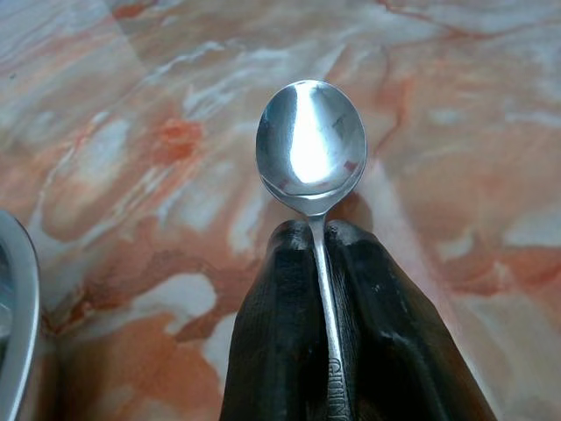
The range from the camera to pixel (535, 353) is 3.8 inches.
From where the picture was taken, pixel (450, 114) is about 6.4 inches away.
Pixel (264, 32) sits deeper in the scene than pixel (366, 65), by 2.5 inches.
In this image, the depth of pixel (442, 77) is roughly 7.1 inches.
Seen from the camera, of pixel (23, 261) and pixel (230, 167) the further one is pixel (230, 167).
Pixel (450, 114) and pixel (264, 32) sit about 6.7 inches from each other.
